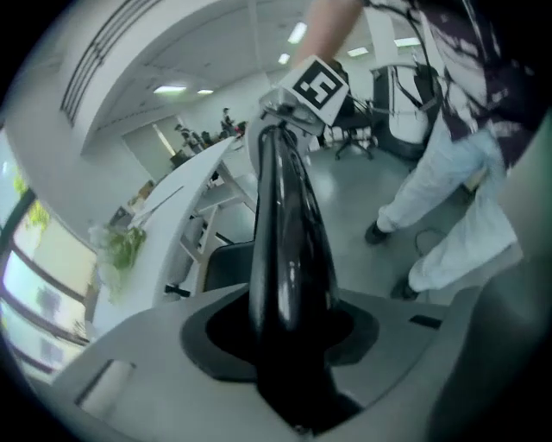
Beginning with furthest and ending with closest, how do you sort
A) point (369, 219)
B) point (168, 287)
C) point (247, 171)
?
point (247, 171) > point (369, 219) > point (168, 287)

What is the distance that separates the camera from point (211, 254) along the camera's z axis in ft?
1.903

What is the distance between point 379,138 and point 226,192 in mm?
2361

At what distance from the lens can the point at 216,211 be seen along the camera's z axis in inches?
28.63

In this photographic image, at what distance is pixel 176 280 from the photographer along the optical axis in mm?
522

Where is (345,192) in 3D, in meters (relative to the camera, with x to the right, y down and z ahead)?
(0.612, -0.235, 1.113)

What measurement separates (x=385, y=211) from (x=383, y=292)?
475 millimetres

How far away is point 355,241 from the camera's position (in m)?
0.824

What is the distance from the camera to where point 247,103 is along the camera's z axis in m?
4.799

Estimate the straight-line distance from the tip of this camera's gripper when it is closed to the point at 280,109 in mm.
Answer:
202

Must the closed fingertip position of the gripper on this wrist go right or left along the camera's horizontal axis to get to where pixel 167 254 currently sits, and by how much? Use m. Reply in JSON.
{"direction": "left", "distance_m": 0.175}

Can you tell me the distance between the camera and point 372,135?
1422 mm

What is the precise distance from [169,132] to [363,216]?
690.2 cm

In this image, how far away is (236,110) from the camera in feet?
16.162

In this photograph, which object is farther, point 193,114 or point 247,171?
point 193,114

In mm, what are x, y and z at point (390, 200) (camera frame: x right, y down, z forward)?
(946, -152, 907)

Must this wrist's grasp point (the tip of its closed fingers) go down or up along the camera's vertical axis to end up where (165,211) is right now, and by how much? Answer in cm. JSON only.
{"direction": "up", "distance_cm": 7.2}

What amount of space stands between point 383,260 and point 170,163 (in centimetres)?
615.7

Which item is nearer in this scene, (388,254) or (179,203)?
(179,203)

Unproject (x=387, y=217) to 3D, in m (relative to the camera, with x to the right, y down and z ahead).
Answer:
(0.646, -0.004, 0.644)

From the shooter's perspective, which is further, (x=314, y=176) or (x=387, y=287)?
(x=314, y=176)

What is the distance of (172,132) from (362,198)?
22.697ft

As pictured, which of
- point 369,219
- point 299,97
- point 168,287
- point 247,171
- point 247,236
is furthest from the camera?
point 247,171

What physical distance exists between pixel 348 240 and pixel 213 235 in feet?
2.807

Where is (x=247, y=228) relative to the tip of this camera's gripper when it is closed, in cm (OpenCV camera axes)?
(-31.5, 4.5, 118.1)

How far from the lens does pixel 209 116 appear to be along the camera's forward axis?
4.830 m

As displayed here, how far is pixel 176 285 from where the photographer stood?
53.8cm
